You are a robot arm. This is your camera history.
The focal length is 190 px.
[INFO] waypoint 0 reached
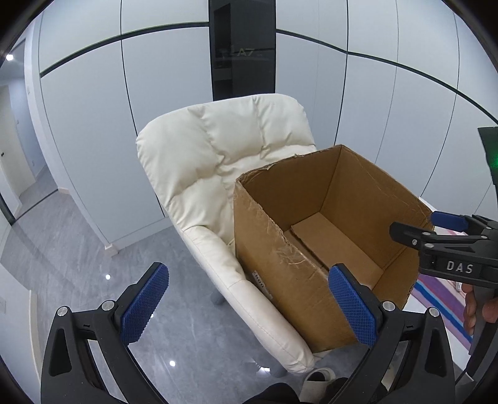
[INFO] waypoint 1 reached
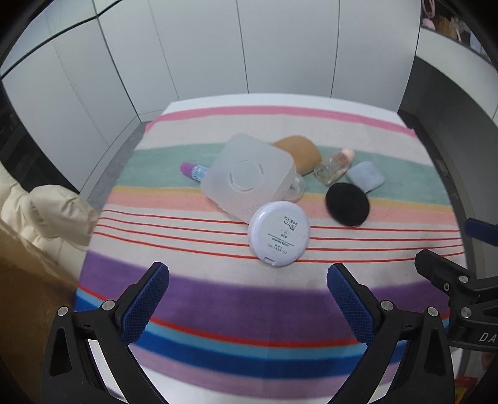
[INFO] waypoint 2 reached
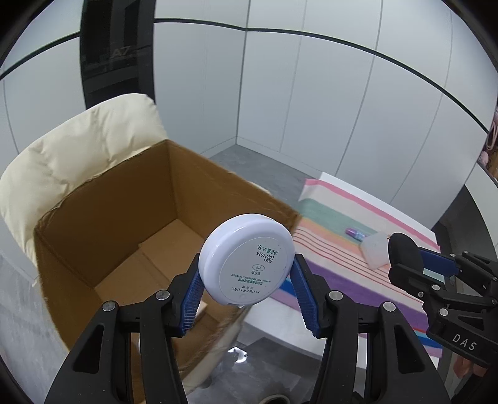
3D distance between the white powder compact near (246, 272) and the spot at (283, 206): 15.6 centimeters
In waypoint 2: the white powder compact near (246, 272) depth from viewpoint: 9.5 centimeters
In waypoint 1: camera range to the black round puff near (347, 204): 19.0 centimeters
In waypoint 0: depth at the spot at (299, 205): 43.8 centimeters
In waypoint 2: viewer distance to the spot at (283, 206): 24.0 centimeters
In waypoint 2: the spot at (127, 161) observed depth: 26.2 centimeters
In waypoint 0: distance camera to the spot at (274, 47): 72.9 centimeters
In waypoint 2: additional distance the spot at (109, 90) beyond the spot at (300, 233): 112.8 centimeters
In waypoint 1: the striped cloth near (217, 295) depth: 16.3 centimeters
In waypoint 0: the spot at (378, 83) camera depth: 90.6 centimeters
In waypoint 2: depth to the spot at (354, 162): 112.2 centimeters
